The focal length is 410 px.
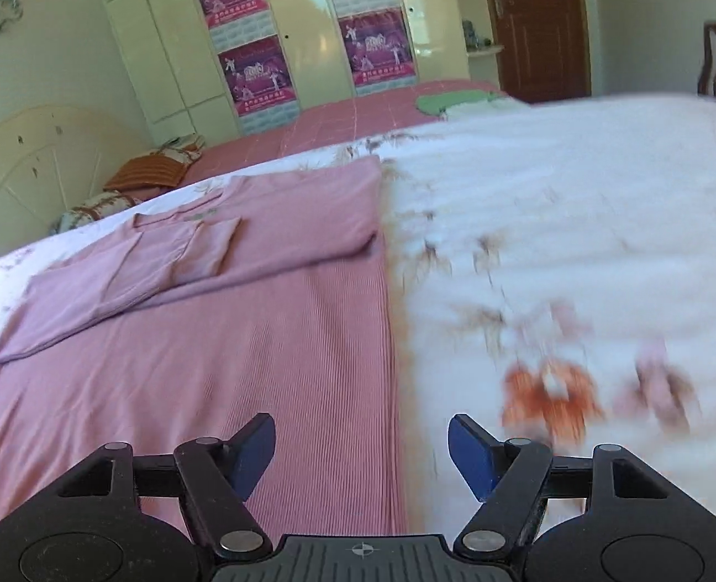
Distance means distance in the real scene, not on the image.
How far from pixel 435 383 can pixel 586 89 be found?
3.484 metres

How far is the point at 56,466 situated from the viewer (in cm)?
22.3

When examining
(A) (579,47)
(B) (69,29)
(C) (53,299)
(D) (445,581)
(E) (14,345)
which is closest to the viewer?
(D) (445,581)

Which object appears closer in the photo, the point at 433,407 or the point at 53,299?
the point at 433,407

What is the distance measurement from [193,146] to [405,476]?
2.451m

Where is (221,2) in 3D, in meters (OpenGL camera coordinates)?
(-0.793, 1.702, -1.891)

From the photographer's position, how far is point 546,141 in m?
0.426

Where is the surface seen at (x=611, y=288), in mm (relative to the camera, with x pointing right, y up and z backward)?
(168, 4, -237)

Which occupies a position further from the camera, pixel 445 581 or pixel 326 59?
pixel 326 59

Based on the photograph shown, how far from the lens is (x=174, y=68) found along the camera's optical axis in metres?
2.102

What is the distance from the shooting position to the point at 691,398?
16.2 cm

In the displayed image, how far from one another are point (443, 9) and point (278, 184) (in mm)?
2262

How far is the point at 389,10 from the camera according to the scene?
201.3 centimetres

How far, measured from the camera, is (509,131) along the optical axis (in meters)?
0.467

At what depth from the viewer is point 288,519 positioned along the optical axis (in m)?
0.174

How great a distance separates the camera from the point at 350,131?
1.429 metres

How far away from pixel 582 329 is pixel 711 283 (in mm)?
121

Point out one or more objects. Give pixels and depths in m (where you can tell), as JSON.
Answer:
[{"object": "cream headboard", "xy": [21, 173]}, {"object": "pink cover", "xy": [352, 118], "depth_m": 1.578}]
